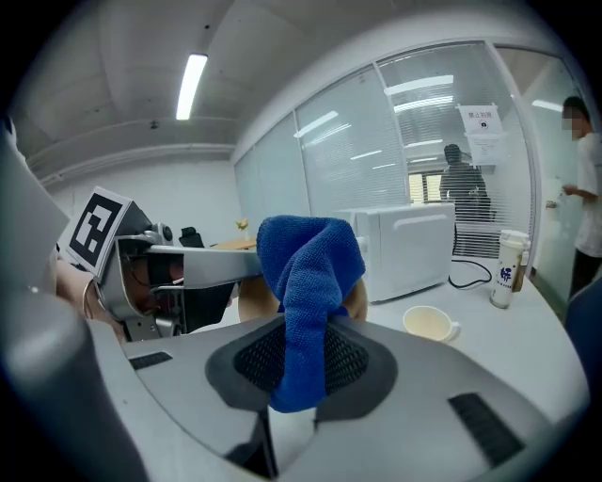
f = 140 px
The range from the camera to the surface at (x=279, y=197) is 7 ft.
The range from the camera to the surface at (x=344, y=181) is 4 ft.
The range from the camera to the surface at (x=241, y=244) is 6 ft.
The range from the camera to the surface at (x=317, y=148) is 5 ft.
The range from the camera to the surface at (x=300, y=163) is 5 ft.
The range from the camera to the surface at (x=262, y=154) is 7 ft.
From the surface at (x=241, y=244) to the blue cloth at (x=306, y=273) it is 6 ft.
